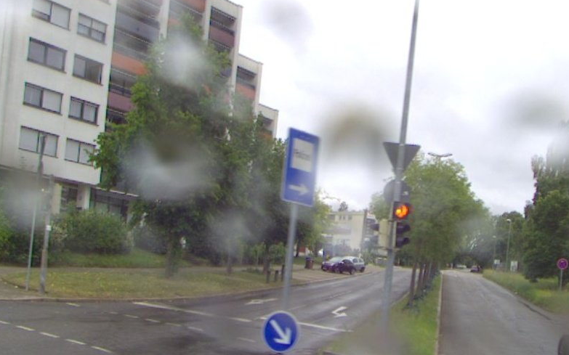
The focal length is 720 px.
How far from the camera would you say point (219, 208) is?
3115cm

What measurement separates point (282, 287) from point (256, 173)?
6440mm

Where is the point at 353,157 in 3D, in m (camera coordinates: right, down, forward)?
(0.73, -0.19, 7.64)

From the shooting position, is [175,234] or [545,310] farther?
[545,310]

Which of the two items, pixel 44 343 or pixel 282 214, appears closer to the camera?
pixel 44 343

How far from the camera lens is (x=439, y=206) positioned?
2551cm

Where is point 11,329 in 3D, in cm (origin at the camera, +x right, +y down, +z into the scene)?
(-517, 277, 1345)

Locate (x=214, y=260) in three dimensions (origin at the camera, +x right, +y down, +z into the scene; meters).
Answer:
(-4.73, 5.45, 48.29)

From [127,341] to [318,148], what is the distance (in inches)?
293

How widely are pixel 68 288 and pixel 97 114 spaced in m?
29.4

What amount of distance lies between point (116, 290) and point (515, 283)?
5273cm

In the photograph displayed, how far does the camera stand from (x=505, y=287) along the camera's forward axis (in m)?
73.8

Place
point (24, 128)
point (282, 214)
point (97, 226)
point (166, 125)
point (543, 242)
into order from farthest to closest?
point (543, 242), point (24, 128), point (282, 214), point (97, 226), point (166, 125)

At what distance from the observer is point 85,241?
35119 millimetres

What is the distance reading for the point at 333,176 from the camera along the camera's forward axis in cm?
778

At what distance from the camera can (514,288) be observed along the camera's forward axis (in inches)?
2606

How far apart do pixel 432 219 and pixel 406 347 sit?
10.6 metres

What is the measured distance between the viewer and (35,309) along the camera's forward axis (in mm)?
17342

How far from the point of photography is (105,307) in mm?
20288

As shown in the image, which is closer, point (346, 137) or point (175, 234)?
point (346, 137)

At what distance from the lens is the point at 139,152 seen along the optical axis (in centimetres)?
2859

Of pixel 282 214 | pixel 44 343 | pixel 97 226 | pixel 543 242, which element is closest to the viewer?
pixel 44 343

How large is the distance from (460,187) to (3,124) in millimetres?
29917
